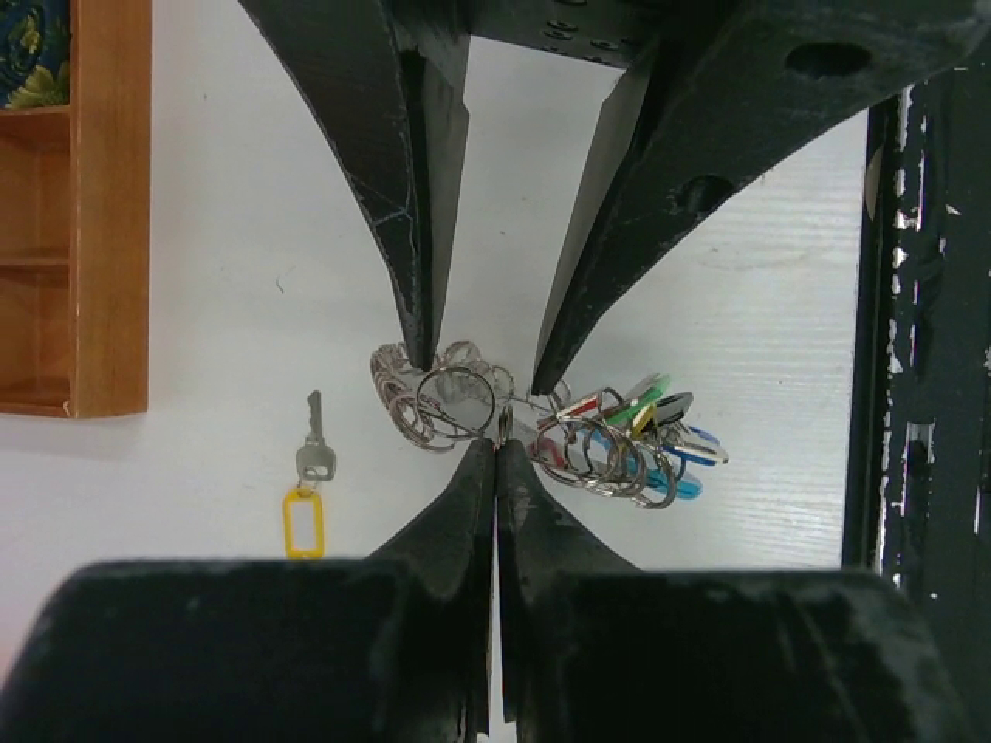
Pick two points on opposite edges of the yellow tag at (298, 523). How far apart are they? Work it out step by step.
Physical size ≈ 2.4 cm
Opposite edges: (284, 524), (323, 522)
Size in pixels = √((323 − 284)² + (524 − 522)²) = 39 px
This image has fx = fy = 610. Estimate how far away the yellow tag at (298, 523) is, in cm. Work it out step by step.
Distance = focal length × physical size ÷ size in pixels = 610 × 2.4 ÷ 39 = 37.5 cm
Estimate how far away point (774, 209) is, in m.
0.287
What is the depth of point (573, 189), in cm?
31.0
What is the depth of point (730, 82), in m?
0.065
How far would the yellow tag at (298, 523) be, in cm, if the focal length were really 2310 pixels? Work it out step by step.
Distance = focal length × physical size ÷ size in pixels = 2310 × 2.4 ÷ 39 = 142.2 cm
